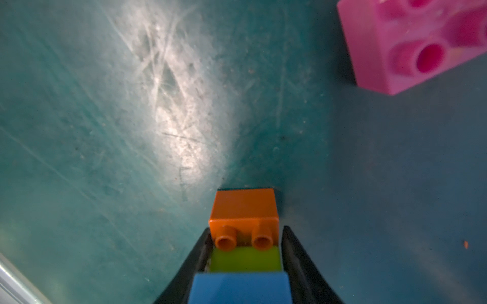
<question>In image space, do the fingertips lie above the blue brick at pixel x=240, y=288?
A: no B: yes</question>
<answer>B</answer>
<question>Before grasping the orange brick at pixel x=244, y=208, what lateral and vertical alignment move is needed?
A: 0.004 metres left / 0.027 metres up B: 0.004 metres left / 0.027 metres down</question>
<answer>A</answer>
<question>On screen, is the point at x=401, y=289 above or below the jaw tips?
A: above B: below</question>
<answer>B</answer>
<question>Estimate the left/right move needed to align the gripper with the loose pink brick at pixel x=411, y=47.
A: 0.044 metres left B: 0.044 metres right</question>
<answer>B</answer>
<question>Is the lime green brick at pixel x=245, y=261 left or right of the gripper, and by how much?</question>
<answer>0.003 metres left</answer>
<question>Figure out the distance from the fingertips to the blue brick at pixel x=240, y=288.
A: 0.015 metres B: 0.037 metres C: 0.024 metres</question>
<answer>B</answer>
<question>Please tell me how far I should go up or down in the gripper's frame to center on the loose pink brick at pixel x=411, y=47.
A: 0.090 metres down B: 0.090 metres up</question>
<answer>B</answer>
